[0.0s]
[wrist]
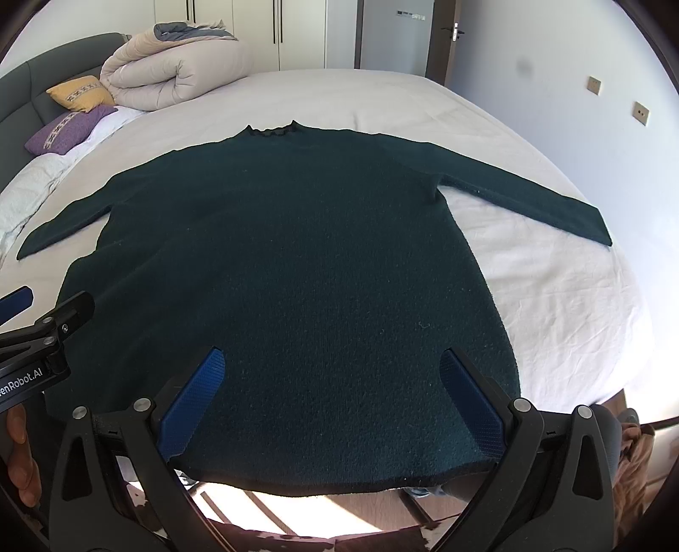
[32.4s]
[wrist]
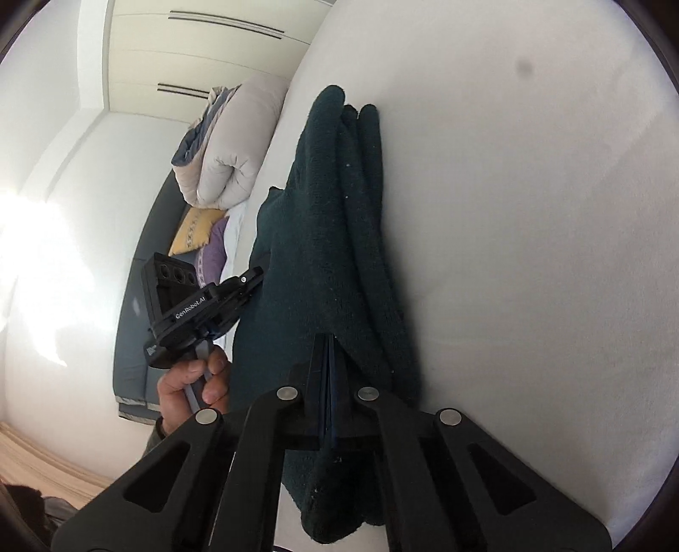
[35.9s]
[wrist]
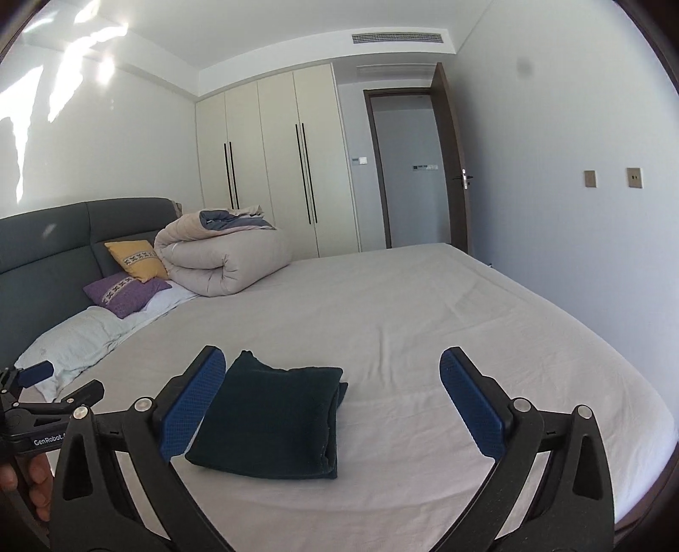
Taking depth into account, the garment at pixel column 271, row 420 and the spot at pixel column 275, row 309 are 22.2 inches apart.
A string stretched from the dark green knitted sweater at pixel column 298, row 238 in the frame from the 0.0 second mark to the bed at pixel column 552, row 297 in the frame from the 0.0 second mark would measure 12.4 inches.
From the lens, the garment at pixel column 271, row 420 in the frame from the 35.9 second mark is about 15.1 inches away.
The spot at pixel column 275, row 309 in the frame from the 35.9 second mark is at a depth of 36.4 inches.
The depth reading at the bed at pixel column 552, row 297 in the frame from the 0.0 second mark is 9.5 inches.
